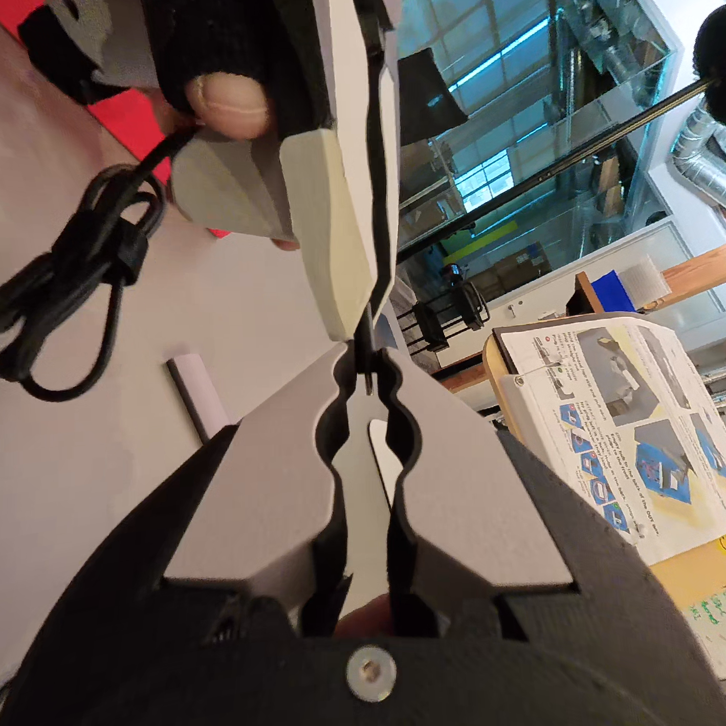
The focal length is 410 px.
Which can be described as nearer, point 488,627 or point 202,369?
point 488,627

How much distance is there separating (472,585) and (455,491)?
18 mm

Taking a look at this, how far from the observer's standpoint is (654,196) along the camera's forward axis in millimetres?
4081

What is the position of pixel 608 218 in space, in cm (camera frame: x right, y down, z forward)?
(270.4, -155.0, 461.1)

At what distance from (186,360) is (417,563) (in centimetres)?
23.8

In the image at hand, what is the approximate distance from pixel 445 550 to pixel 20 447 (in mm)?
192

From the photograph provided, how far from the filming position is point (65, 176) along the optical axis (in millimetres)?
262

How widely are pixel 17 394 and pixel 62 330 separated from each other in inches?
1.72

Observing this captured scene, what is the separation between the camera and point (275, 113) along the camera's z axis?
4.31 inches

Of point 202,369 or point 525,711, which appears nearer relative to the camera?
point 525,711

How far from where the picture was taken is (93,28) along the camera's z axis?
0.139 meters

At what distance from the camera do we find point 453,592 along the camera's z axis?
0.213 ft

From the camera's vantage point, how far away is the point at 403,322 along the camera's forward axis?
3942 millimetres

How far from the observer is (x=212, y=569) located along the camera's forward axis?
0.063 metres

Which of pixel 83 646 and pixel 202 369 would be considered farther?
pixel 202 369

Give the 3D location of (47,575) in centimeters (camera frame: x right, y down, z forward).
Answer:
(-12.6, 8.6, 16.1)

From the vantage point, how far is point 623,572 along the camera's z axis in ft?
0.205
